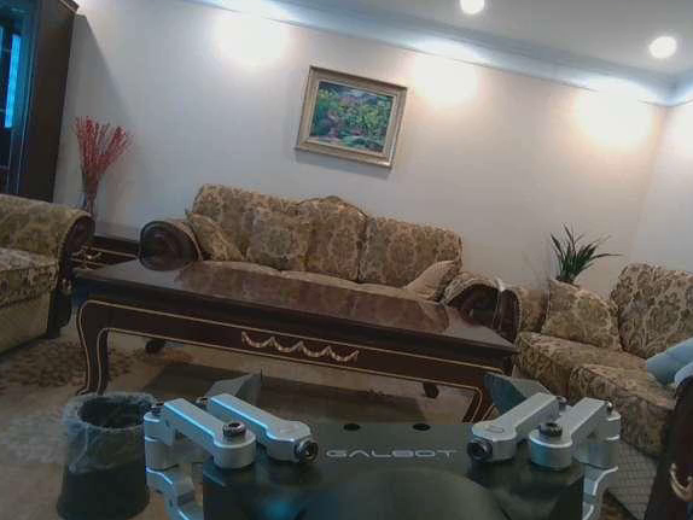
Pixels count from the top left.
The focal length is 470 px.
[INFO] distance camera to the bin at (102,457): 1.16 metres
[INFO] lens-to-table at (298,305) distance: 1.89 metres
[INFO] the spot at pixel (68,263) range from camera: 2.41 metres
[INFO] 3D dist the table at (298,305) to the bin at (102,457): 0.90 metres
[INFO] real distance the spot at pixel (176,72) to the spot at pixel (98,235): 1.52 metres
[INFO] the spot at pixel (98,235) distance to camera: 2.99 metres
